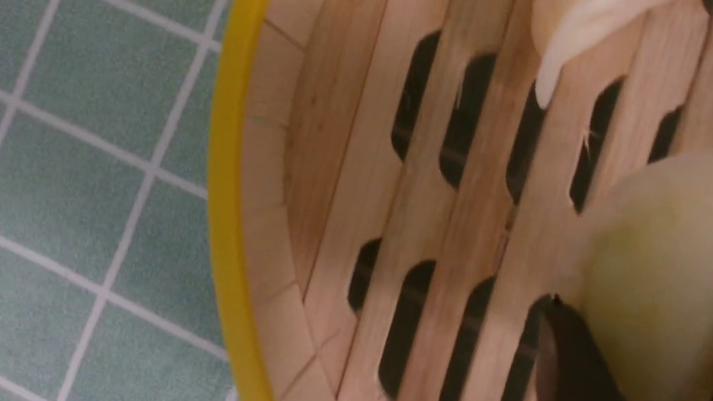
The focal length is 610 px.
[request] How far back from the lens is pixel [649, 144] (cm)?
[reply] 13.8cm
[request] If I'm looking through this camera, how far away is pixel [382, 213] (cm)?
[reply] 15.1cm
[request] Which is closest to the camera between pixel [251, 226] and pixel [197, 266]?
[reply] pixel [251, 226]
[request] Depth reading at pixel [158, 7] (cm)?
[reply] 18.5cm
